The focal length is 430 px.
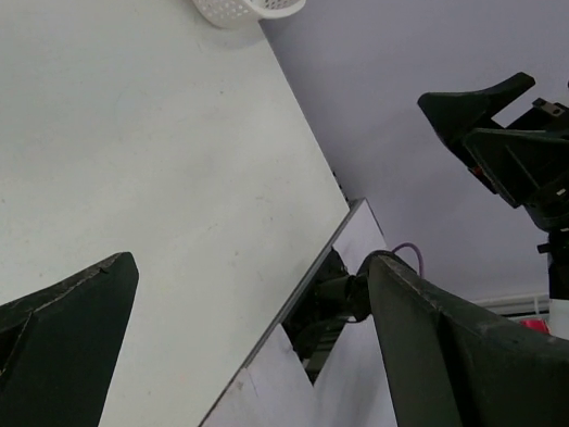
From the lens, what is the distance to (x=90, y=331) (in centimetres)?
11.2

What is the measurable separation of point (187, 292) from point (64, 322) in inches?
15.43

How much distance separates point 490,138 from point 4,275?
40.8 centimetres

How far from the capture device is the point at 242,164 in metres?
0.613

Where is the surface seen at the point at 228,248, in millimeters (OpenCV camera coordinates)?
(-72, 45, 549)

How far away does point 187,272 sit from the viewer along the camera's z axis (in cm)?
48.6

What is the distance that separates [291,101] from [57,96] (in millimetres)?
439

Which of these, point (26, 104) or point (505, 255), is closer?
point (26, 104)

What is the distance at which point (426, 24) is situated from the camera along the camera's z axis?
2.292 feet

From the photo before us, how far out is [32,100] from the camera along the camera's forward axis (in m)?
0.387

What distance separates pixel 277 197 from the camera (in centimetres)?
66.2

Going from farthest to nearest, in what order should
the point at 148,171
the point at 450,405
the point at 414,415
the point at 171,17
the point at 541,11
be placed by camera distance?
the point at 541,11
the point at 171,17
the point at 148,171
the point at 414,415
the point at 450,405

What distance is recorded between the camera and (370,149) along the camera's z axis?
0.837 m

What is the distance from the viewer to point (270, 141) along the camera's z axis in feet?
2.247

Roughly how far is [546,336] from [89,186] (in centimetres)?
41.5

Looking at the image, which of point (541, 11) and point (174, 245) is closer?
point (174, 245)

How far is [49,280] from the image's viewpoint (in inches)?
14.24

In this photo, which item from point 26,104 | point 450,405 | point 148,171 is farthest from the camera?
point 148,171

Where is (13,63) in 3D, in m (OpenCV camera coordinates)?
(-0.251, -0.139, 0.381)

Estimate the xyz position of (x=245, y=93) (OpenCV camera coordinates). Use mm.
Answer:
(-60, -185, 661)

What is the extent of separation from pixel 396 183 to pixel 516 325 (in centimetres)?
78.6

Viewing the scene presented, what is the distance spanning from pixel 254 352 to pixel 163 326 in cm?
14.5

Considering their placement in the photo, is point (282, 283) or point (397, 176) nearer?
point (282, 283)
